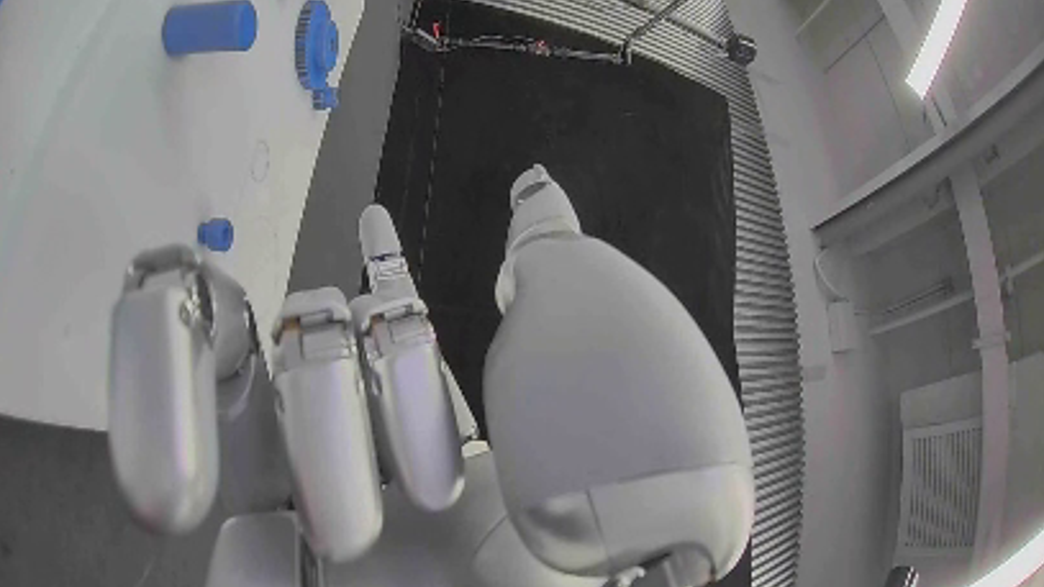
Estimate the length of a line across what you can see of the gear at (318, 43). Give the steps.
Real size: about 7.5 cm
Edge pixels: (318, 1), (318, 108)
Apparent size = 108 - 1 = 107 px
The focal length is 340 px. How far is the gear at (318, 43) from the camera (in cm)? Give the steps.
Depth = focal length * real size / apparent size = 340 * 7.5 / 107 = 23.8 cm
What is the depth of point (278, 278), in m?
0.246
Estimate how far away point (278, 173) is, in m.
0.228
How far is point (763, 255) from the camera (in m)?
1.293
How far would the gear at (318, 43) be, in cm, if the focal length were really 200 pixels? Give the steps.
Depth = focal length * real size / apparent size = 200 * 7.5 / 107 = 14.0 cm
